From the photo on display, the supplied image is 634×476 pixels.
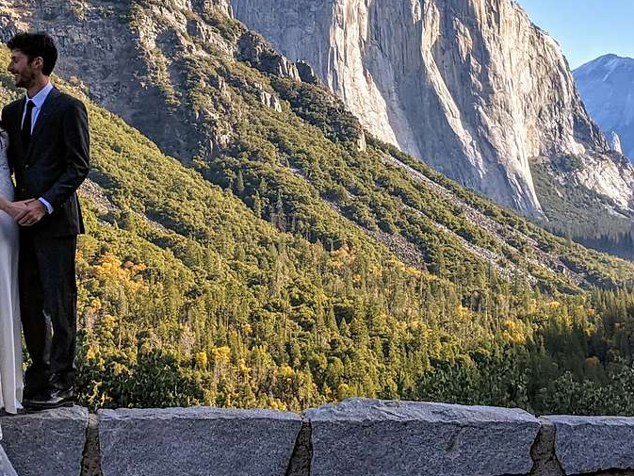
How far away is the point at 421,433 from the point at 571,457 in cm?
85

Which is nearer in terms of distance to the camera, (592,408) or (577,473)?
(577,473)

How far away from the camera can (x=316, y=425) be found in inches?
207

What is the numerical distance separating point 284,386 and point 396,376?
30.2ft

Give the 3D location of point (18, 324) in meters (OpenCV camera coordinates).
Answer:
(-1.64, 0.47, 5.40)

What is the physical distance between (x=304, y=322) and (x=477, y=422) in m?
69.8

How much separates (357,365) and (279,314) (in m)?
12.4

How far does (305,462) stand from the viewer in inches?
208

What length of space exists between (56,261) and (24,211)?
1.11 feet

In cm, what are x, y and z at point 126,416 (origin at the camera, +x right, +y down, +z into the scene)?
(-101, 94, 522)

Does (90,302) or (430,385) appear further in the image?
(90,302)

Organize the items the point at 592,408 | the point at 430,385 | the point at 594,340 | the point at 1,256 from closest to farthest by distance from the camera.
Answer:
the point at 1,256 < the point at 592,408 < the point at 430,385 < the point at 594,340

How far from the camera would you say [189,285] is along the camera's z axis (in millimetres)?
76032

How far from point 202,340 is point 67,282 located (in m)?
56.8

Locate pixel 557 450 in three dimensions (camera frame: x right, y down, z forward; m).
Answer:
(1.33, 1.17, 5.39)

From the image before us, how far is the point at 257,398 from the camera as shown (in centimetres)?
5218

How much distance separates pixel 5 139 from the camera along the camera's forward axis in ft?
17.8

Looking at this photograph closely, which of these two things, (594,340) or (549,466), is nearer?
(549,466)

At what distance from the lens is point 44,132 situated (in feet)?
17.7

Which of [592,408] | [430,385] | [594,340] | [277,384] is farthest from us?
[594,340]

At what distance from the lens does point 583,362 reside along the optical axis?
62.1 meters

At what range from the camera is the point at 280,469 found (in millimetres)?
5234

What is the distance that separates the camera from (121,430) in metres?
5.16
